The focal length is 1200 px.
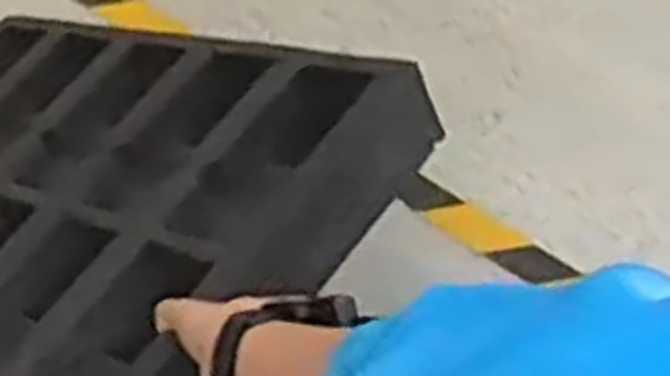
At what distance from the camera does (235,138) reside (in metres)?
0.945

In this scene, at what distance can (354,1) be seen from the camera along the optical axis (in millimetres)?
1406

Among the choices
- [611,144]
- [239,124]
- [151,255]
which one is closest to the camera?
[151,255]

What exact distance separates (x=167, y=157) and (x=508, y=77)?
0.508 meters

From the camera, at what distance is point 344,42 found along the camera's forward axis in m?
1.419

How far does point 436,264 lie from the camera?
52.75 inches

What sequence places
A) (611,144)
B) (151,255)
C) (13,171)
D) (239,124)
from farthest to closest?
1. (611,144)
2. (13,171)
3. (239,124)
4. (151,255)

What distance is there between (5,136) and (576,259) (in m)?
0.615

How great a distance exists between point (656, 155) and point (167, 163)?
0.608 m

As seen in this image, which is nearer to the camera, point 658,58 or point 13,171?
point 13,171

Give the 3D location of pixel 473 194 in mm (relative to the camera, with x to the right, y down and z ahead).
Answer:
(150, 8, 1335)

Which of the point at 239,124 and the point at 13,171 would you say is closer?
the point at 239,124

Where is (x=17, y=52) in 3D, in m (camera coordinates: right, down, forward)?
(-0.326, -0.140, 1.214)

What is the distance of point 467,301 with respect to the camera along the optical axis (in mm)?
426

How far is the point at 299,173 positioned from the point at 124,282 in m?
0.180

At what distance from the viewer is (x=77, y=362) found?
0.870 meters

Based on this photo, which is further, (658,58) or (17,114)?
(658,58)

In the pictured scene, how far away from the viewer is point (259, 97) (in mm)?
972

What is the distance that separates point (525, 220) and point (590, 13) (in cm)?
25.5

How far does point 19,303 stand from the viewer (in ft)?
3.045

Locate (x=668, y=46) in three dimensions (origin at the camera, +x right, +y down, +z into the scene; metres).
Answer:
(0.371, -0.157, 1.405)

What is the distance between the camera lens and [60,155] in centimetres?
104.4

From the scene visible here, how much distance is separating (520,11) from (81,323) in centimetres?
71.8
